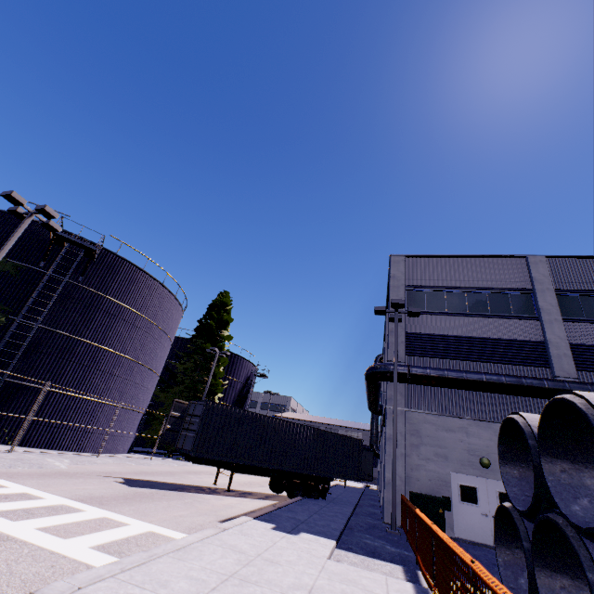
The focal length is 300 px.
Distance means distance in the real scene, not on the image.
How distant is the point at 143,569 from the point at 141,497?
22.9 feet

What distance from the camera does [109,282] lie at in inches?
797

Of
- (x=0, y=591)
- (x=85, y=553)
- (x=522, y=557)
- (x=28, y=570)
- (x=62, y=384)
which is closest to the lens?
(x=0, y=591)

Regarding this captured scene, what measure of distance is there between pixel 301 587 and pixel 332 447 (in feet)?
45.5

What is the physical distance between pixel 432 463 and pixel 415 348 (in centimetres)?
582

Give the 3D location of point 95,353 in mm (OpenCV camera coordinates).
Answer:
(-12882, 3583, 18953)

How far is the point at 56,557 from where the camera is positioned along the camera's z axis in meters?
4.97

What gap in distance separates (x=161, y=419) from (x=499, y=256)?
3040 centimetres

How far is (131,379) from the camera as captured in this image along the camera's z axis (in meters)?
21.3

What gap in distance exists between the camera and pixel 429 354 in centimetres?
1688

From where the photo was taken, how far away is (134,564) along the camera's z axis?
453 cm

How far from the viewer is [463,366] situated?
1617cm

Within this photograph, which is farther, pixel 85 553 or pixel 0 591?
pixel 85 553

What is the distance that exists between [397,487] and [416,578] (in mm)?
7725

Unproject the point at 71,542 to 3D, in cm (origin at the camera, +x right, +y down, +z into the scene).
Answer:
(-428, 467, 565)

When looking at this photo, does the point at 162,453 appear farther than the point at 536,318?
Yes

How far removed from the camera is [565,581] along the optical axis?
17.4 ft

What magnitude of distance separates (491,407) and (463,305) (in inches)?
232

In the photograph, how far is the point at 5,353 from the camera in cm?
1595

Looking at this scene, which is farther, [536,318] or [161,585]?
[536,318]

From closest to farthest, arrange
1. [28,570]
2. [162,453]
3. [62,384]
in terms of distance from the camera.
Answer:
[28,570], [62,384], [162,453]

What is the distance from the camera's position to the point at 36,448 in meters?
16.0

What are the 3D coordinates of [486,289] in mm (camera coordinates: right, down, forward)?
(11513, -479, 18016)
